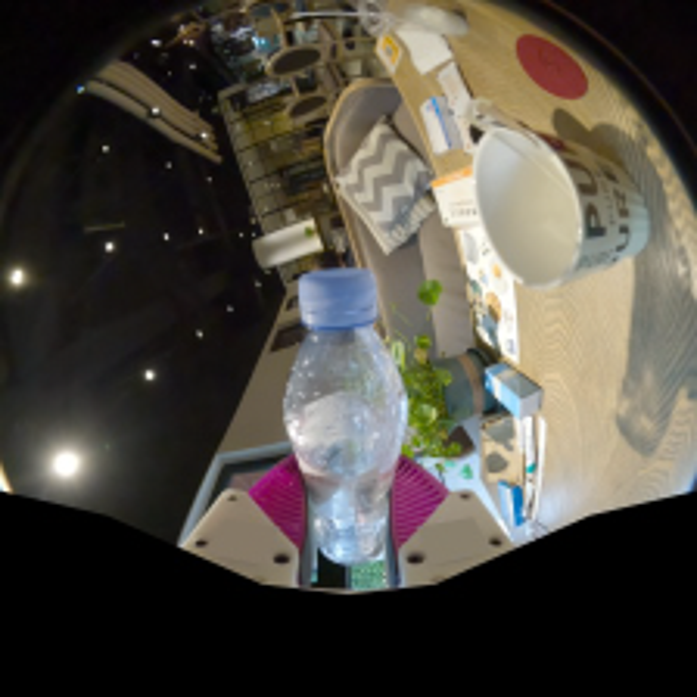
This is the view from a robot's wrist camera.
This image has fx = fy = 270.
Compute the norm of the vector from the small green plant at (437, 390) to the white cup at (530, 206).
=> 35.9 centimetres
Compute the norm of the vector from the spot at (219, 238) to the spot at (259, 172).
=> 224.7 centimetres
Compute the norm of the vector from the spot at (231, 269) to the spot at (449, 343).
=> 479.8 centimetres
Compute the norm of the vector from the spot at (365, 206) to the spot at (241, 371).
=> 310.1 centimetres
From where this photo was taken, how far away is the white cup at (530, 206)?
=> 12.4 centimetres
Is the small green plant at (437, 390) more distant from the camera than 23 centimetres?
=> yes
